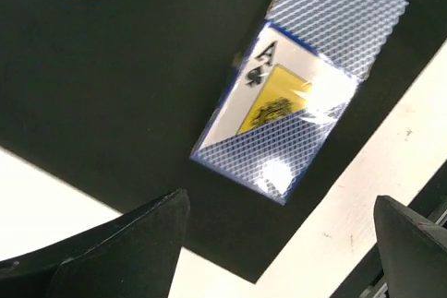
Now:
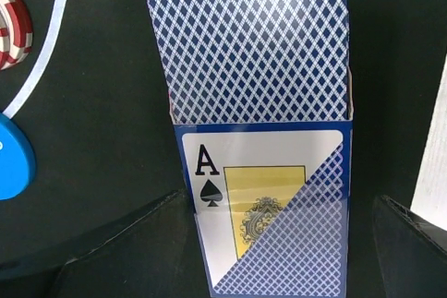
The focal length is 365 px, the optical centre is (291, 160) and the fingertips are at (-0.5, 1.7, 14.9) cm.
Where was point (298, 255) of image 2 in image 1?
[273, 154]
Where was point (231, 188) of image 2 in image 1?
[269, 81]
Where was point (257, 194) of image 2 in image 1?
[282, 94]
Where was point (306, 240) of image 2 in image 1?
[285, 146]
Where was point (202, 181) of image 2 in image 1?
[256, 64]
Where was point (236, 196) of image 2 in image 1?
[269, 88]
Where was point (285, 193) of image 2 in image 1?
[299, 103]
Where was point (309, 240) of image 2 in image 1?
[287, 147]
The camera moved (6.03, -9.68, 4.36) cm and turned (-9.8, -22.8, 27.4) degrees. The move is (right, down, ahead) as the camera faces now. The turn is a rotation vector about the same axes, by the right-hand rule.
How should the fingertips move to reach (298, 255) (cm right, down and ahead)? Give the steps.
Match in image 1: (273, 154)
Lens distortion: small
Without the rotation = (273, 154) rotated by (9.8, 22.8, -27.4) degrees = (402, 64)
Disparity in y = 64 - 255 = -191 px
Pixels from centre = 64 - 160 = -96 px
Depth = (focal length × move down - pixels from centre × move ahead) / disparity = (365 × (-9.68) - (-96) × 4.36) / (-191) = (-3533.2 - (-418.56)) / (-191) = -3114.64 / (-191) = 16.3 cm
Right of the camera = (x - centre x) × depth / focal length = (298 - 291) × 16.3 / 365 = 0.3 cm
Down from the camera = (y - centre y) × depth / focal length = (255 - 160) × 16.3 / 365 = 4.2 cm
From the fingertips = (right, down, depth) - fingertips = (0.3, 4.2, 16.3) - (-0.5, 1.7, 14.9) = (0.8, 2.5, 1.4) cm
Between the fingers? no
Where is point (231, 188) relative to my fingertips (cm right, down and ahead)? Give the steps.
Match in image 1: (269, 81)
Lens distortion: small
Without the rotation = (269, 81) rotated by (9.8, 22.8, -27.4) degrees = (362, -5)
Disparity in y = -5 - 188 = -193 px
Pixels from centre = -5 - 160 = -165 px
Depth = (focal length × move down - pixels from centre × move ahead) / disparity = (365 × (-9.68) - (-165) × 4.36) / (-193) = (-3533.2 - (-719.4)) / (-193) = -2813.8 / (-193) = 14.6 cm
Right of the camera = (x - centre x) × depth / focal length = (231 - 291) × 14.6 / 365 = -2.4 cm
Down from the camera = (y - centre y) × depth / focal length = (188 - 160) × 14.6 / 365 = 1.1 cm
From the fingertips = (right, down, depth) - fingertips = (-2.4, 1.1, 14.6) - (-0.5, 1.7, 14.9) = (-1.9, -0.6, -0.3) cm
Between the fingers? yes
